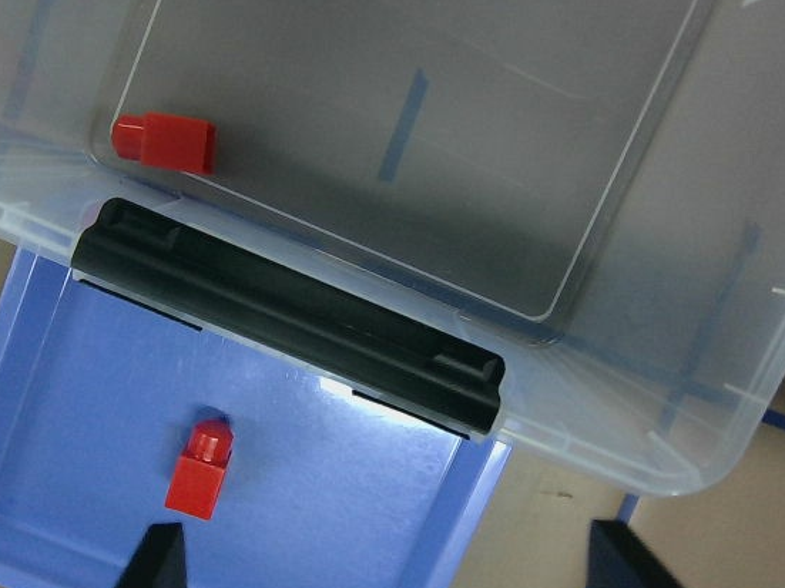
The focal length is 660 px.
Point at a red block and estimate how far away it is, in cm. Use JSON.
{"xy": [168, 141], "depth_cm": 38.7}
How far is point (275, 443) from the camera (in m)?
0.45
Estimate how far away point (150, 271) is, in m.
0.26
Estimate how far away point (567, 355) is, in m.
0.43
